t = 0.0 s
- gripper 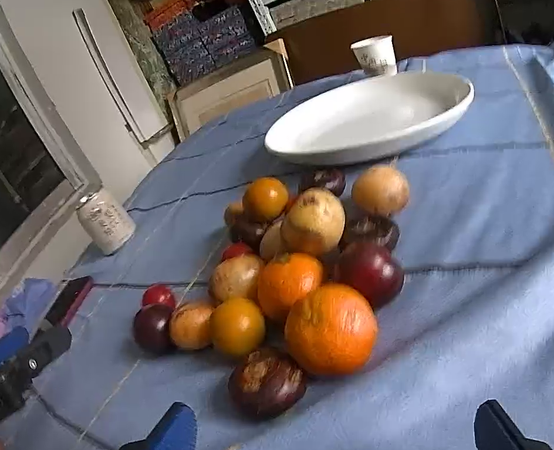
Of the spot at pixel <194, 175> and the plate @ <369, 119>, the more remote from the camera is the spot at pixel <194, 175>.
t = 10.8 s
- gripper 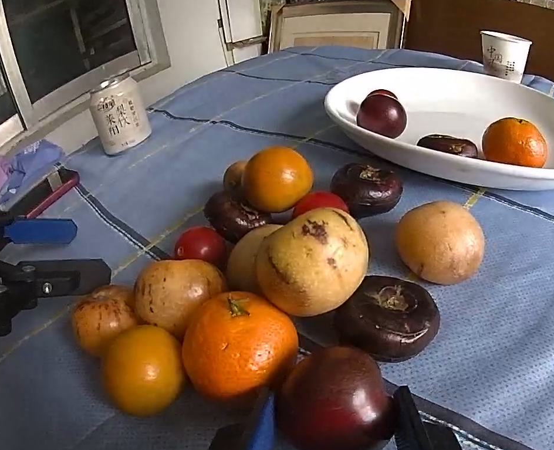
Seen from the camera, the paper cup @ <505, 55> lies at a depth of 382 mm.
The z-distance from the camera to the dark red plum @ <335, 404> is 96 mm.
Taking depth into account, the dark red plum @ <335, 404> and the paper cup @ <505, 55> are 498 mm apart.
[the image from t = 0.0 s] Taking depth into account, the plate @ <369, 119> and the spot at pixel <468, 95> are 152 mm apart.
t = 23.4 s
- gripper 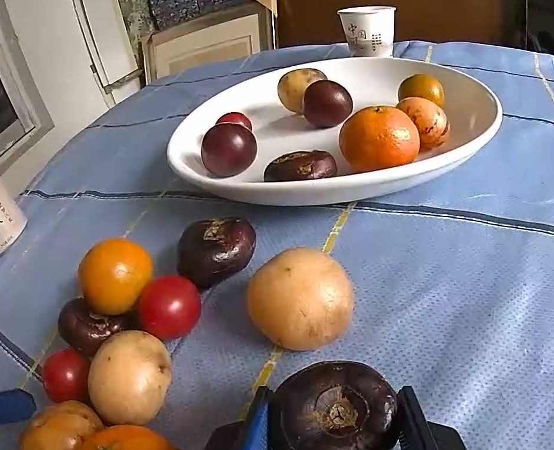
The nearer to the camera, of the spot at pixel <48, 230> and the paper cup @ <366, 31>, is the spot at pixel <48, 230>.
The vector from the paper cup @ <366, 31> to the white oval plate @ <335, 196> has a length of 329 mm.
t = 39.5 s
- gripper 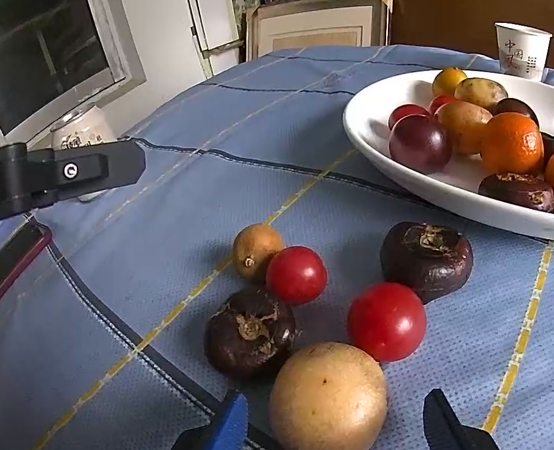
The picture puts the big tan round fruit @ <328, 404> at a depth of 100 mm.
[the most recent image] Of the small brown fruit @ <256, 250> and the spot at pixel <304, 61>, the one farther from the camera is the spot at pixel <304, 61>.
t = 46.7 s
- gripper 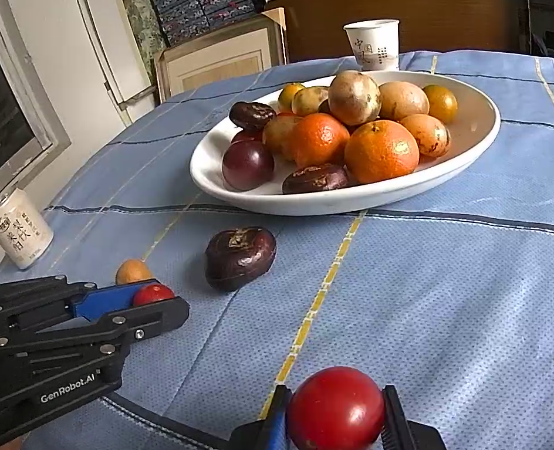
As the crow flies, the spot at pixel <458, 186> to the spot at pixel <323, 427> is 200 mm.
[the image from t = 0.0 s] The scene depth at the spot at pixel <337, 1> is 1287 mm.
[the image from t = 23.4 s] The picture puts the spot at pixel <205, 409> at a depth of 139 mm.
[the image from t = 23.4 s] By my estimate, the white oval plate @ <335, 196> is 189 mm from the camera.
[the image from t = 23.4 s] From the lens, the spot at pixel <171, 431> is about 135 mm away.
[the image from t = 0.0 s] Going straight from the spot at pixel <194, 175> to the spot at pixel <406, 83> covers 359 mm.
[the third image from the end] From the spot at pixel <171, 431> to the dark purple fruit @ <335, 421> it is 82 mm.
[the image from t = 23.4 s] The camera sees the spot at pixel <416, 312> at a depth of 149 mm.
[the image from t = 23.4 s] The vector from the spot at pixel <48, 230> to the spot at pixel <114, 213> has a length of 106 mm.
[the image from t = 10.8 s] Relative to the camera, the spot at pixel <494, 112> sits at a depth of 330 mm.
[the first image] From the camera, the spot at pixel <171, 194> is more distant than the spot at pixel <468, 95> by 240 mm.
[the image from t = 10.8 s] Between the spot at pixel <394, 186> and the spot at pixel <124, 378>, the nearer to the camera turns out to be the spot at pixel <124, 378>.
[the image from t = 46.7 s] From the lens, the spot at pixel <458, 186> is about 229 mm away.
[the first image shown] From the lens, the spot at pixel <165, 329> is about 252 mm away.
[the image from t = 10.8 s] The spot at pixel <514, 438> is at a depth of 97 mm.
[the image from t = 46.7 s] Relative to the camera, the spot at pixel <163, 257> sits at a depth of 270 mm.
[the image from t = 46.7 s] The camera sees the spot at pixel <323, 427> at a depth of 88 mm.
